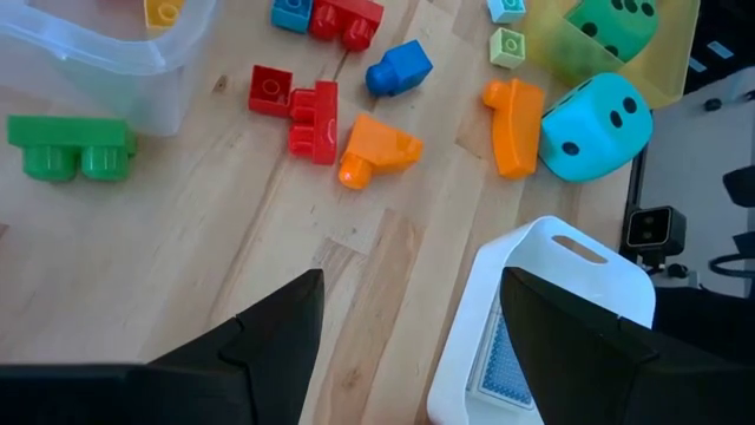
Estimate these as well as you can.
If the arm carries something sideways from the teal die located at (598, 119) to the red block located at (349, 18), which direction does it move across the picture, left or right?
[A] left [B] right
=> A
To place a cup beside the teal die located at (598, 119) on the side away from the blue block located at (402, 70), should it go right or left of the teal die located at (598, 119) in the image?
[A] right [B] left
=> A
